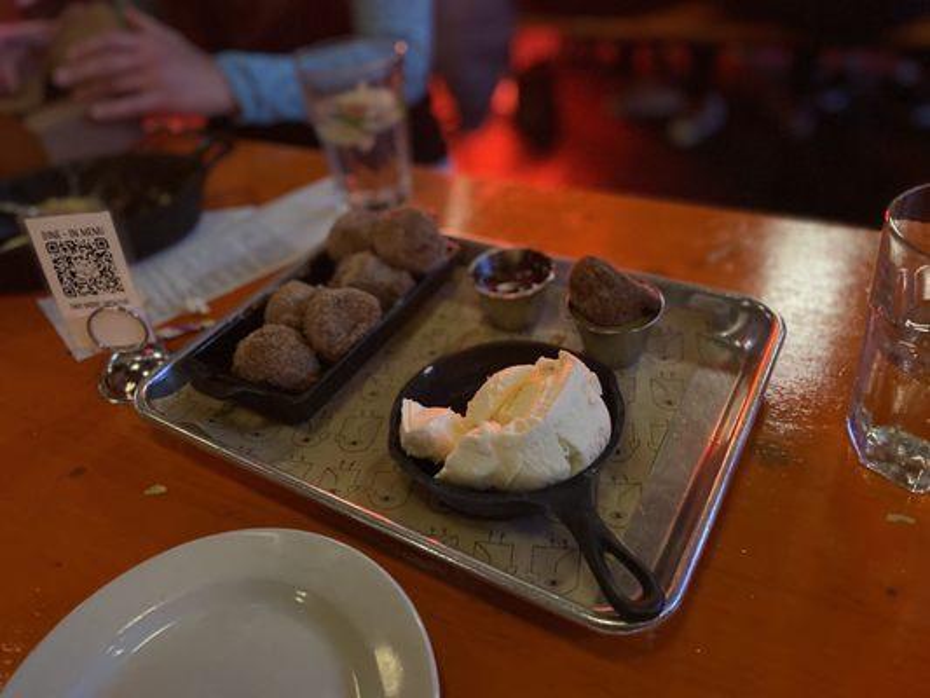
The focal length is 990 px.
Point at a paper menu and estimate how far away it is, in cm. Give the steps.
Pixel: (227, 253)
Edge pixels: (60, 334), (339, 198)
Apparent size = sqrt((339 - 60)**2 + (334 - 198)**2) = 310 px
Physical size ~ 24.6 cm
Distance from the camera = focal length * physical size / apparent size = 990 * 24.6 / 310 = 78.6 cm
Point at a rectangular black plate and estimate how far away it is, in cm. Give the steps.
Pixel: (332, 374)
Edge pixels: (196, 388), (458, 252)
Apparent size = sqrt((458 - 196)**2 + (388 - 252)**2) = 295 px
Physical size ~ 17.5 cm
Distance from the camera = focal length * physical size / apparent size = 990 * 17.5 / 295 = 58.7 cm
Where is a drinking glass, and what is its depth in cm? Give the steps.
Pixel: (360, 117)
Edge pixels: (342, 41), (381, 206)
Apparent size = sqrt((381 - 342)**2 + (206 - 41)**2) = 170 px
Physical size ~ 14.3 cm
Distance from the camera = focal length * physical size / apparent size = 990 * 14.3 / 170 = 83.3 cm
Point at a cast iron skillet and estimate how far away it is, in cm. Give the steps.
Pixel: (552, 498)
Edge pixels: (433, 365), (660, 609)
Apparent size = sqrt((660 - 433)**2 + (609 - 365)**2) = 333 px
Physical size ~ 16.2 cm
Distance from the camera = focal length * physical size / apparent size = 990 * 16.2 / 333 = 48.2 cm
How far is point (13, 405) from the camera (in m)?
0.63
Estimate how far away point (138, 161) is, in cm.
84.5
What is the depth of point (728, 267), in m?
0.69
